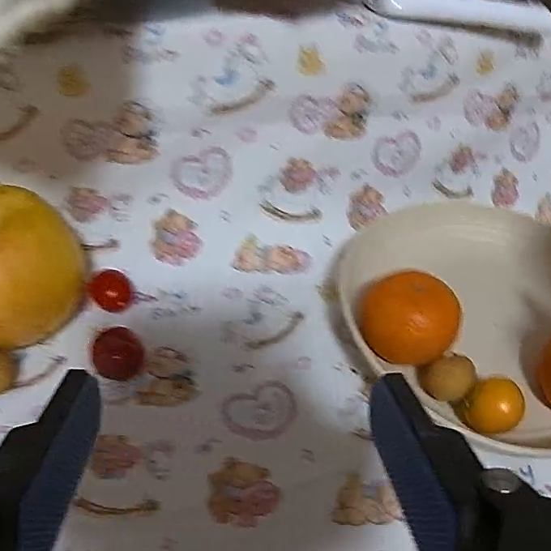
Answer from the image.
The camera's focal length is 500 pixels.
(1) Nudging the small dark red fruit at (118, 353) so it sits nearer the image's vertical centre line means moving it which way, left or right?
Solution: right
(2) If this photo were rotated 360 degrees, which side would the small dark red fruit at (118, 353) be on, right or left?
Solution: left
